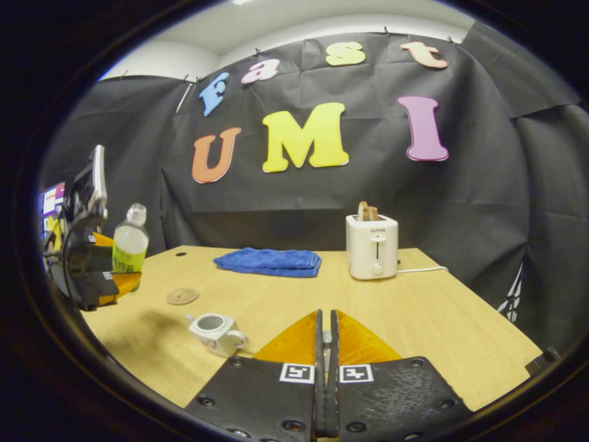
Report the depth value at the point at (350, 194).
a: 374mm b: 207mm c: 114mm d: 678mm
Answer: d
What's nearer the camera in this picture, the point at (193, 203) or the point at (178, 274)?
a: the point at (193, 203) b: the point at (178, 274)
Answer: b
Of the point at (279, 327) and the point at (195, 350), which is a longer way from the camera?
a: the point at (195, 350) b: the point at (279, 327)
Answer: b
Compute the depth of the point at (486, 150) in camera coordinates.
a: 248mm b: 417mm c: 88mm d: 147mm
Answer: b
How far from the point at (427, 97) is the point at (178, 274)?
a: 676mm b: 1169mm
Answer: b
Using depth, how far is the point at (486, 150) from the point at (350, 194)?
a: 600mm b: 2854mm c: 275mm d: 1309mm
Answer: a
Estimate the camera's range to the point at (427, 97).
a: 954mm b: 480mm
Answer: b
